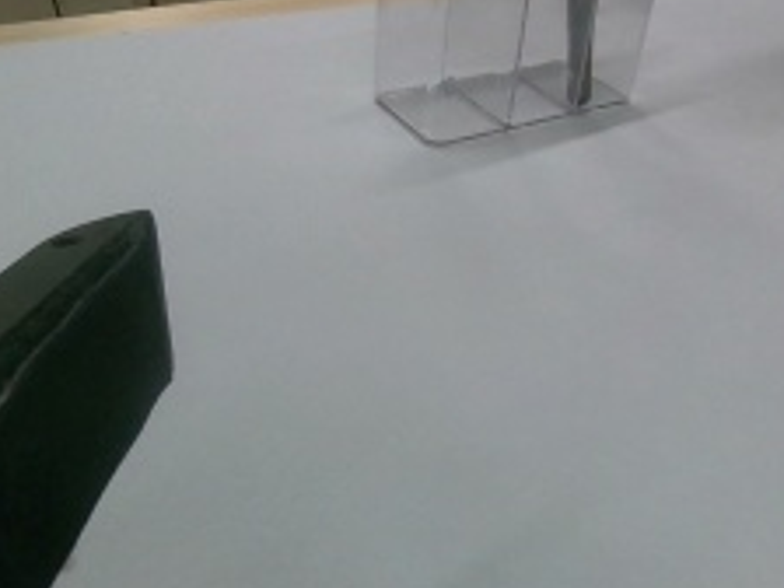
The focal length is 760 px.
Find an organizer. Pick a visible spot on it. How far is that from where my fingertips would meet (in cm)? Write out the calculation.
Where the fingertips would meet: pixel (510, 240), depth ≈ 11.4 cm
Organizer: pixel (512, 5), depth ≈ 32.0 cm
Ahead = object depth - fingertip depth = 32.0 - 11.4 = 20.6 cm
Right of the fingertips ≈ 1.9 cm
Down from the fingertips ≈ -8.5 cm
Straight-line distance = sqrt(ahead^2 + right^2 + down^2) = sqrt(20.6^2 + 1.9^2 + (-8.5)^2) = 22.4 cm
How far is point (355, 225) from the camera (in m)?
0.287
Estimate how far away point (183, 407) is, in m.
0.208
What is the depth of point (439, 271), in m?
0.268
